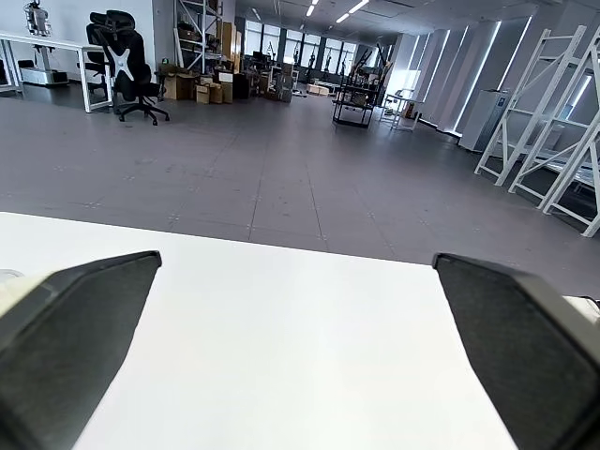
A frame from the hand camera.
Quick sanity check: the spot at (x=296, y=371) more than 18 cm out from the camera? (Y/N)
Y
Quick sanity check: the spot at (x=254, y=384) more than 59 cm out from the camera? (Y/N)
N
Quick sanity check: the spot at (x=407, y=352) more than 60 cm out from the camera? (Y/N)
N
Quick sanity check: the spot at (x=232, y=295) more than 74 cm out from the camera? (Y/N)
N
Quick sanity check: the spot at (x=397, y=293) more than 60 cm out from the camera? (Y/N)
N
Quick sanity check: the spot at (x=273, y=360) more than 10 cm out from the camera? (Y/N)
Y
